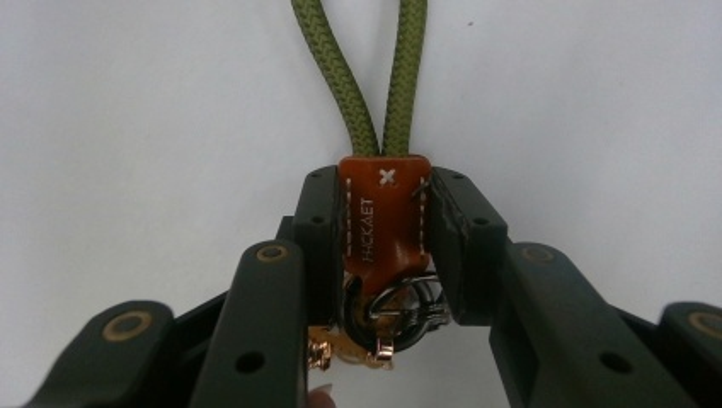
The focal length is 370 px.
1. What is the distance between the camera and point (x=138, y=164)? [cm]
It's 11.0 centimeters away.
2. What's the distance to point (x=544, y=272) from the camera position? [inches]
2.7 inches or so.
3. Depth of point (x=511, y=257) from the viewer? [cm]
Estimated at 7.3 centimeters.
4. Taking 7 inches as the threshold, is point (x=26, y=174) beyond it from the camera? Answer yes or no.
No.
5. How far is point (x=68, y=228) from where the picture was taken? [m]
It's 0.115 meters away.
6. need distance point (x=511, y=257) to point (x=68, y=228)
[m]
It comes to 0.128 meters.
